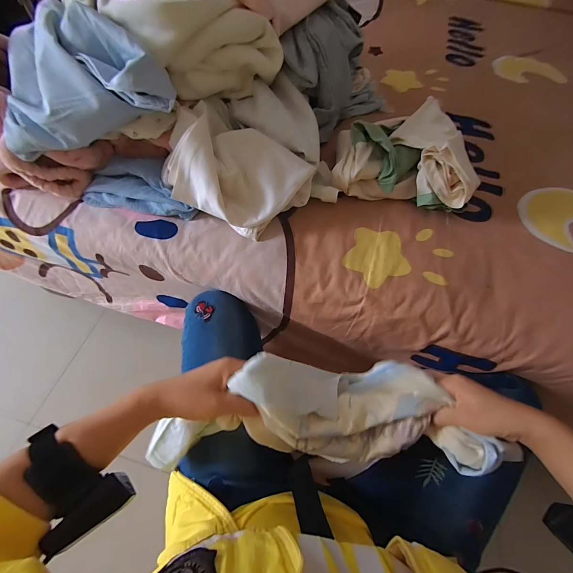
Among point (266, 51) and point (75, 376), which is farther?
point (75, 376)

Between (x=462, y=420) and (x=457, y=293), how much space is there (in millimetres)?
188

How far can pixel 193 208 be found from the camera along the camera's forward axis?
489 millimetres

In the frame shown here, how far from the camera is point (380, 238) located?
49.9 cm

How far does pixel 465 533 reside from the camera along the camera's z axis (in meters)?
0.402

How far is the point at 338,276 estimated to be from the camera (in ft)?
1.545

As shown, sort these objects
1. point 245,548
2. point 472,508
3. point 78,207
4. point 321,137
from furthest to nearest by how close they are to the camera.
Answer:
1. point 321,137
2. point 78,207
3. point 472,508
4. point 245,548

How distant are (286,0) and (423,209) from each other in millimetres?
405

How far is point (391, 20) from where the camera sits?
2.906 feet

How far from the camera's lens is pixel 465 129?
2.241ft

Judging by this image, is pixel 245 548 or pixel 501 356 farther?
pixel 501 356

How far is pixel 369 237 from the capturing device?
50.0cm

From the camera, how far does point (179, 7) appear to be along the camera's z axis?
1.174ft

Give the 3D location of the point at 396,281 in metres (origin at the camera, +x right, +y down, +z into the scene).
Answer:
(0.174, -0.009, 0.461)

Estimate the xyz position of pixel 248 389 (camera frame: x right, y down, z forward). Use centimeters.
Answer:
(-4.1, 11.4, 33.1)

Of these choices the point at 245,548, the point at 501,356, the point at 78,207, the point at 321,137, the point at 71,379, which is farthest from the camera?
the point at 71,379

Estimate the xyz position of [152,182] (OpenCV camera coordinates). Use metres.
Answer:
(-0.219, -0.171, 0.490)

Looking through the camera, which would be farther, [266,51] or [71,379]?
[71,379]

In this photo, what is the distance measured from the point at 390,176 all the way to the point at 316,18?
32.6cm

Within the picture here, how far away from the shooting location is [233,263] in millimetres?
481

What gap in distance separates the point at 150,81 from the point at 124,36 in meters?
0.057

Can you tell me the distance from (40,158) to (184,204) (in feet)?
0.710

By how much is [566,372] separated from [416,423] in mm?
267
